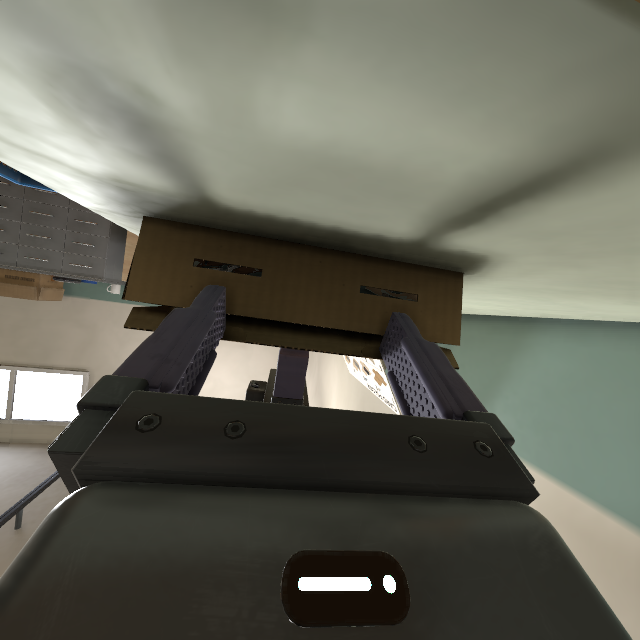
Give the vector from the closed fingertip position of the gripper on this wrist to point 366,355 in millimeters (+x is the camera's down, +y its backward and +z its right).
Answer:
(21, -5, 35)

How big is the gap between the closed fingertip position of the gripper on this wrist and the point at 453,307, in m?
0.11

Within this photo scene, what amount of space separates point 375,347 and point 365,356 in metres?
0.01

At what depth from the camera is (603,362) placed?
363 mm

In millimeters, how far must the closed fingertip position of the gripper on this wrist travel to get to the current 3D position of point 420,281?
90

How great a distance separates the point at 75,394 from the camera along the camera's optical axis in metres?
2.72

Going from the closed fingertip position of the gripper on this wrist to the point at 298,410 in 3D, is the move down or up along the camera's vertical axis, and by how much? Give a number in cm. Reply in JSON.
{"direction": "down", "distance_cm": 2.2}

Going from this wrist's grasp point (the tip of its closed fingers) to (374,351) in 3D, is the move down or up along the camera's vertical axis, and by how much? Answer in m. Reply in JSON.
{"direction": "down", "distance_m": 0.020}

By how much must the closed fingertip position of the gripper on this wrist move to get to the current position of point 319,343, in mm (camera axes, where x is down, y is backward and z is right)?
(15, -9, 6)

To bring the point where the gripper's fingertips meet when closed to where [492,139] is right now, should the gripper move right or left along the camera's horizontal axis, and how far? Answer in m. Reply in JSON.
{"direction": "right", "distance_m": 0.046}

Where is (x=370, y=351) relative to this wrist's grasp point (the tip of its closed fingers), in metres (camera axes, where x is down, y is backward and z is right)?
(0.020, -0.009, 0.038)

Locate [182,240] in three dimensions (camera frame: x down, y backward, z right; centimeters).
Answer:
(-5.1, -16.5, -8.7)

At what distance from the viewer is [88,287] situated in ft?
8.83

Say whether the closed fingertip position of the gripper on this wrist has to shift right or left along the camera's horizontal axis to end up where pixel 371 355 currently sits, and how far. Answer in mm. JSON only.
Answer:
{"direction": "right", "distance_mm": 38}

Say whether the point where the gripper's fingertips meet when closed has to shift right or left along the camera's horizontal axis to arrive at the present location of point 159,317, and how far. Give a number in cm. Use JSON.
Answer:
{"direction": "left", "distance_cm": 9.1}

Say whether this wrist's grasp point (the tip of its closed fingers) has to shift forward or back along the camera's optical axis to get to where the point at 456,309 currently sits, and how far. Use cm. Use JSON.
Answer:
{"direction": "forward", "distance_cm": 3.5}

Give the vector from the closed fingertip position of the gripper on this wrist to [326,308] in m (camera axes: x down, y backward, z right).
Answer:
(-0.008, -0.021, 0.011)

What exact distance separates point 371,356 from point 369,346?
10 mm

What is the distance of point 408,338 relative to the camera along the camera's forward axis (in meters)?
0.13
